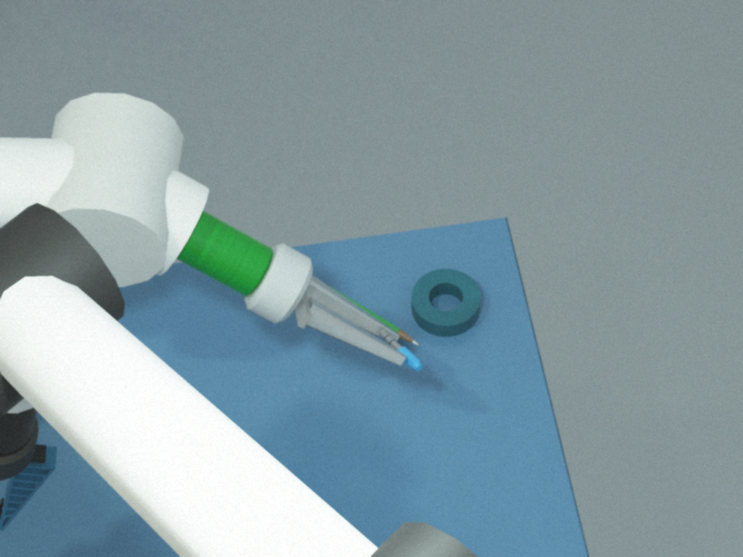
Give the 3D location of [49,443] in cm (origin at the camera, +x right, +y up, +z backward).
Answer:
(-29.1, -14.9, -175.2)

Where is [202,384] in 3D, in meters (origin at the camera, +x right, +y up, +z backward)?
(-0.155, -0.097, -1.785)

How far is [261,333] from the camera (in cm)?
181.5

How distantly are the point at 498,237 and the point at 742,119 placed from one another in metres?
1.337

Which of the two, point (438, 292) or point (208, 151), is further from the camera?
point (208, 151)

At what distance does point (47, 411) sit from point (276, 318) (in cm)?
42.7

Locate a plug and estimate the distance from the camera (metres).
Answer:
(409, 356), 1.648 metres

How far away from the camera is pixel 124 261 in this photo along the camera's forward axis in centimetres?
157.1

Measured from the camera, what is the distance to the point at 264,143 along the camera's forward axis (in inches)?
122.04

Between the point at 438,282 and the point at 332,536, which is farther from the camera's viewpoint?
the point at 438,282

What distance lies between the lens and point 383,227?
9.841 ft

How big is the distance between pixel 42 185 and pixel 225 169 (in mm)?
1541

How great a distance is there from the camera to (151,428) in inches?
44.11

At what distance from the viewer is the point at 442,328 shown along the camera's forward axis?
1796mm

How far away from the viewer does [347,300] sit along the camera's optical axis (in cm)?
167.7

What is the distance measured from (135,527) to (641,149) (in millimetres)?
1570

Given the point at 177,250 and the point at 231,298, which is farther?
the point at 231,298

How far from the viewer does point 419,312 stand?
1801 millimetres
